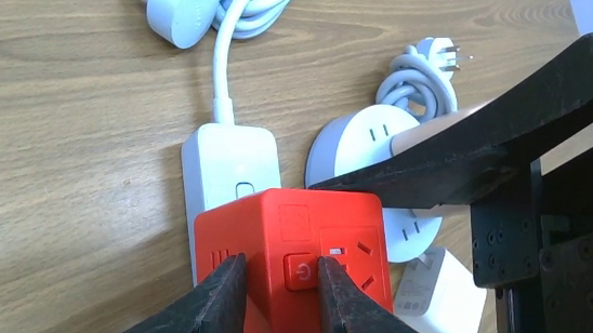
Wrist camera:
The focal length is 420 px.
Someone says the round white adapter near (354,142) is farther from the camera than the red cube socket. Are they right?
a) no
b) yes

b

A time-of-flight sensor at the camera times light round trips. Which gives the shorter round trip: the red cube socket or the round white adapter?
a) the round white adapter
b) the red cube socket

b

